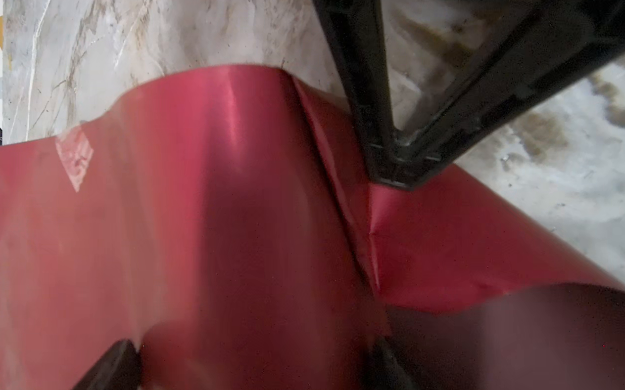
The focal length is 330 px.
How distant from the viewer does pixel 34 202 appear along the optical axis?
4.63 inches

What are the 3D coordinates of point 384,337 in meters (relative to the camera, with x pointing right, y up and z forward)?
(0.019, -0.036, 0.098)

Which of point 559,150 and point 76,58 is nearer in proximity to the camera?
point 559,150

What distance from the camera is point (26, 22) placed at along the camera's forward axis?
305 millimetres

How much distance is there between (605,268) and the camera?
0.105m

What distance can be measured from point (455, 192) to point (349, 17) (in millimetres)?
68

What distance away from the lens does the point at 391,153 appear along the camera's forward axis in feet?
0.343

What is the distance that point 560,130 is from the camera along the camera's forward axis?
4.22 inches

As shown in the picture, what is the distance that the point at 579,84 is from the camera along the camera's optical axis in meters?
0.104

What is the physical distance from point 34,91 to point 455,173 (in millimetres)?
395

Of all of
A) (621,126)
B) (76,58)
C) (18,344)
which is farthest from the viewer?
(76,58)

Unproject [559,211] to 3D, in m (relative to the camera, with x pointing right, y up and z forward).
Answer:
(0.069, -0.004, 0.109)

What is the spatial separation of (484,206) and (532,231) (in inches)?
0.50

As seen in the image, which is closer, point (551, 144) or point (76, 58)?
point (551, 144)

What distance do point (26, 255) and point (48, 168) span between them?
0.037 m

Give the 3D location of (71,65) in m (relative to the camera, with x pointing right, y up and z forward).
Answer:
(-0.213, 0.107, 0.255)

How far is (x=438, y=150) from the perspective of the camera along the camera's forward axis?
10.2cm

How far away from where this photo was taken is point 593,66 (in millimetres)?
69

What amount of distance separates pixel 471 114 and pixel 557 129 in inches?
1.48

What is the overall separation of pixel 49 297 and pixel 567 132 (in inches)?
7.01

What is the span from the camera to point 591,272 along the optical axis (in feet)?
0.333

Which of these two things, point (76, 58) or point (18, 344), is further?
point (76, 58)

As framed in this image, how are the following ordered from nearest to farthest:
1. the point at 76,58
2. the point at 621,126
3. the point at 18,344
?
1. the point at 621,126
2. the point at 18,344
3. the point at 76,58
